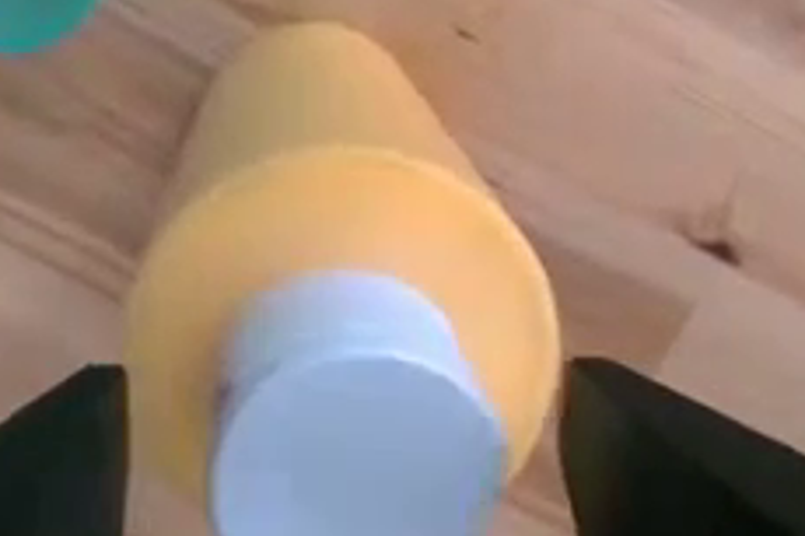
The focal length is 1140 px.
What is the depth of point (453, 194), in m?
0.116
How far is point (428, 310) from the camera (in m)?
0.105
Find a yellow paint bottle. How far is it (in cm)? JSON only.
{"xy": [341, 313], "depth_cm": 10.1}
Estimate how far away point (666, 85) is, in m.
0.250
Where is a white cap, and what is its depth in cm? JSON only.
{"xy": [362, 439], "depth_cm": 9.5}
